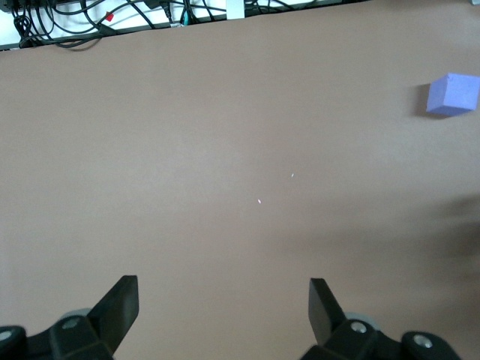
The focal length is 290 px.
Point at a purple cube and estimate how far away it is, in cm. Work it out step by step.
Location: (454, 93)
Opposite edges: (450, 116), (457, 73)
Span in pixels = √((457 − 450)² + (116 − 73)²) = 44 px
Real span ≈ 8.1 cm
Distance = focal length × real span ÷ span in pixels = 290 × 8.1 ÷ 44 = 53.4 cm
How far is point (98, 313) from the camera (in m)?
0.12
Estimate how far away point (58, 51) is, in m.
0.65
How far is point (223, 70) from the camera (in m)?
0.63
